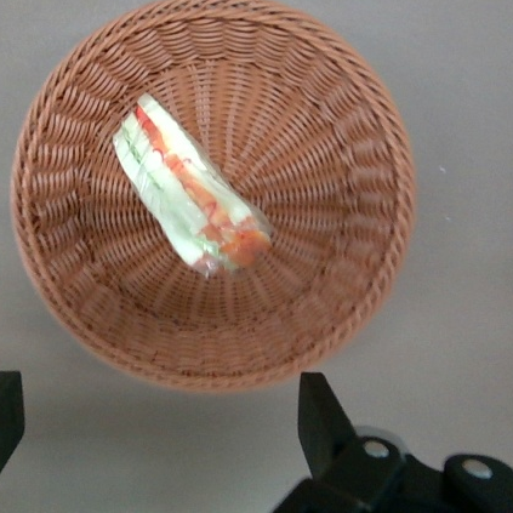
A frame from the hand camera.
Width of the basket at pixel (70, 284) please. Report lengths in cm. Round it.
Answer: 29
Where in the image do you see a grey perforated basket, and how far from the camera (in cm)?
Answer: not in this picture
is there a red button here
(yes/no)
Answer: no
